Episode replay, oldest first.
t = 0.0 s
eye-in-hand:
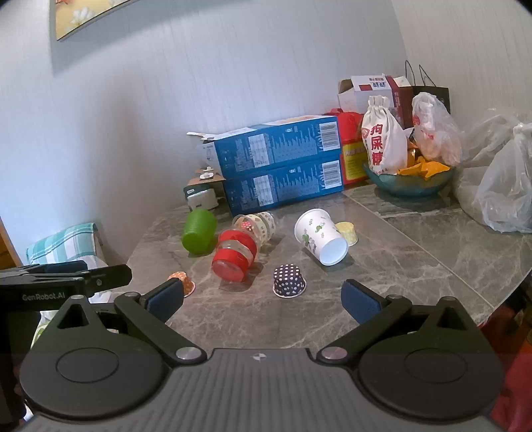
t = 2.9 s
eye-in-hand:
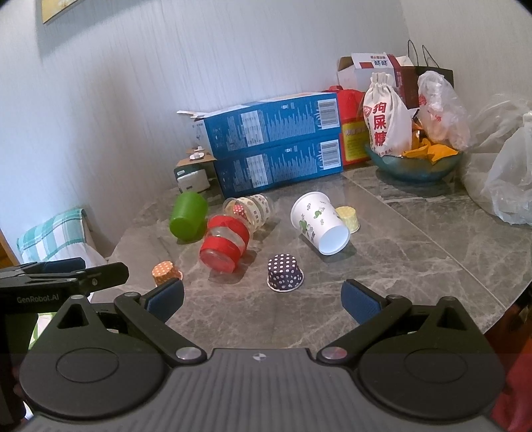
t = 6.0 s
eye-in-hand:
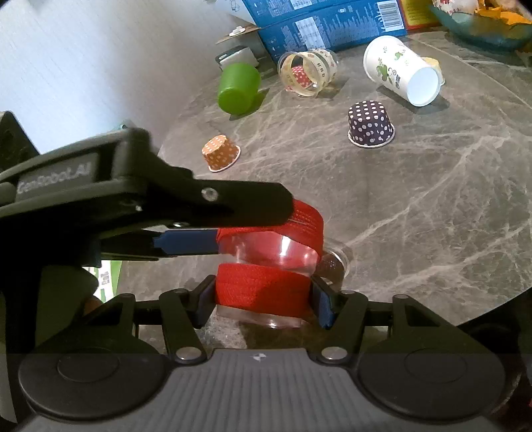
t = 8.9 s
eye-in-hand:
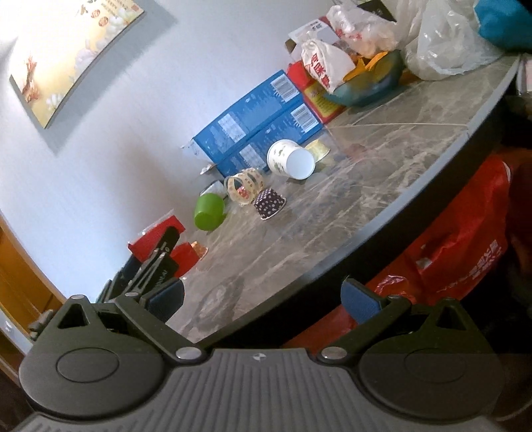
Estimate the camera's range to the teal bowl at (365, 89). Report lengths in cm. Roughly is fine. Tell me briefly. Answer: About 44 cm from the camera.
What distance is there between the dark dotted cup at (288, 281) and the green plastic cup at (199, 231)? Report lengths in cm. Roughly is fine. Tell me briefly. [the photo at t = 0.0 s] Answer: They're about 23 cm apart.
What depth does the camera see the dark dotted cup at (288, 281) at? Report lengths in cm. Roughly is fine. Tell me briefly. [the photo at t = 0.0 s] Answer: Roughly 33 cm from the viewpoint.
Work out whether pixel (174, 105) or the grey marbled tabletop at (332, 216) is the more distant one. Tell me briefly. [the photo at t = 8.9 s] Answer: The more distant is pixel (174, 105).
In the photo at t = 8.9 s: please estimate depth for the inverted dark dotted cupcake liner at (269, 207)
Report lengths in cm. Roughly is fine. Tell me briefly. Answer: About 37 cm.
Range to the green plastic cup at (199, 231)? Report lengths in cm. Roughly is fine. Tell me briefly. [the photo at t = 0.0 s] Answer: Depth: 49 cm.
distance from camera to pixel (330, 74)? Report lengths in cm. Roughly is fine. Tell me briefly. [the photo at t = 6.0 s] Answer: I'd say 29 cm.
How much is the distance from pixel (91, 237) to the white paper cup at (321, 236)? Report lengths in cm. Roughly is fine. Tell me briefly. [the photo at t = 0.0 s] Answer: ~80 cm
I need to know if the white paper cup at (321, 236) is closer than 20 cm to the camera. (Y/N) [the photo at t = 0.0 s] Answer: N
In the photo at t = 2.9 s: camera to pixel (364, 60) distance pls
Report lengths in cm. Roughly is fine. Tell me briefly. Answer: About 60 cm.
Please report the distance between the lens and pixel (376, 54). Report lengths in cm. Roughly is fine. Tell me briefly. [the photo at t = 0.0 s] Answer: Approximately 73 cm.
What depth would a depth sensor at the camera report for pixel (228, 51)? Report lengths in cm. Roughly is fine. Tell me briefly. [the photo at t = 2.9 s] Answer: It's 63 cm away.
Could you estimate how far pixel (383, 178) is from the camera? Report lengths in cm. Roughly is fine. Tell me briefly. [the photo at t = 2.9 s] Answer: Looks like 51 cm.
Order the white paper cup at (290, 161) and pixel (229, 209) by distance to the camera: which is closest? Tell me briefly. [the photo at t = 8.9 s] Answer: That would be the white paper cup at (290, 161).
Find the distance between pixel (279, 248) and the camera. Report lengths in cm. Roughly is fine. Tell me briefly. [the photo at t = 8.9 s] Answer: 27 cm from the camera.
